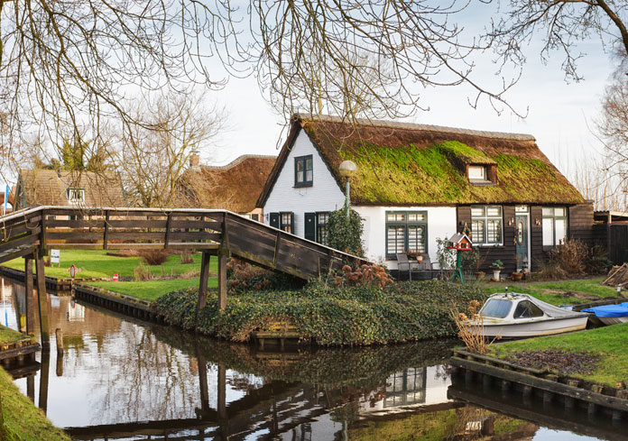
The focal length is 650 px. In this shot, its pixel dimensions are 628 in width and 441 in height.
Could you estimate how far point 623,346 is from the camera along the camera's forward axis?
1284 cm

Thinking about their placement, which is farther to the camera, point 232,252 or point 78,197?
point 232,252

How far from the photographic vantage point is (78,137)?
291 inches

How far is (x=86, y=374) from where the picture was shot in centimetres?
1445

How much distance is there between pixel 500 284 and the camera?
25.0m

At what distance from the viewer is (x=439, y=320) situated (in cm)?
1844

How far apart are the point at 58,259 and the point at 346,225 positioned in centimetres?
2174

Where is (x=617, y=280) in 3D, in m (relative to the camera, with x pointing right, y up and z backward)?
(11.15, -2.22, -23.73)

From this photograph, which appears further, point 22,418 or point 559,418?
point 559,418

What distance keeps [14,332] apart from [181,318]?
4.93 meters

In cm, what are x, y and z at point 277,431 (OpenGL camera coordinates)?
(-59, -344, -1052)

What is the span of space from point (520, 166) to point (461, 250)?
822 centimetres

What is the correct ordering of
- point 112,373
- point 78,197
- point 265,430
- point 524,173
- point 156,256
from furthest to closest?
point 156,256 > point 524,173 > point 112,373 > point 265,430 > point 78,197

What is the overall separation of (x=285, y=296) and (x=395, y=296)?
129 inches

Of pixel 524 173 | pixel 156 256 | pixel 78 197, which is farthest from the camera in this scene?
pixel 156 256

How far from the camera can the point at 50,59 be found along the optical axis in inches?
304

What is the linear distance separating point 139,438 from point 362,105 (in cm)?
687

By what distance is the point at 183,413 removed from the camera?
11641 millimetres

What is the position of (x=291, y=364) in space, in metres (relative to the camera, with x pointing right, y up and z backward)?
(-0.53, -3.49, -15.61)

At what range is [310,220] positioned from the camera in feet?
88.2

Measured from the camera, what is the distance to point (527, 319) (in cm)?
1634

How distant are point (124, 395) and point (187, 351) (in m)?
4.47

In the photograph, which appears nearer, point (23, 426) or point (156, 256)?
point (23, 426)
